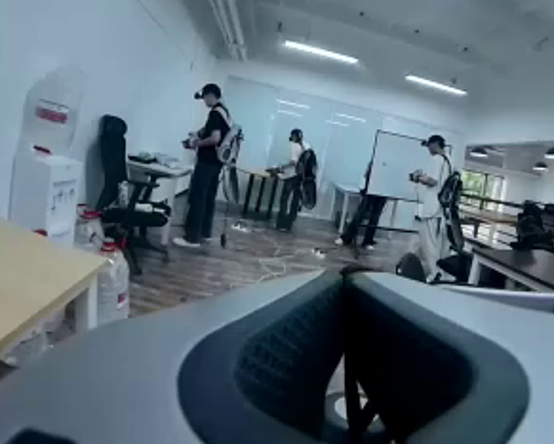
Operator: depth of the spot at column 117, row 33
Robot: 88.3 in
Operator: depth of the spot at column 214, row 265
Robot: 134.1 in
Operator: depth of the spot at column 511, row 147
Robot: 174.3 in
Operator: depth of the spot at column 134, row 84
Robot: 116.8 in
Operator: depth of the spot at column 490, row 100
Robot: 178.4 in
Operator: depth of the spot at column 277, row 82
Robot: 222.7 in
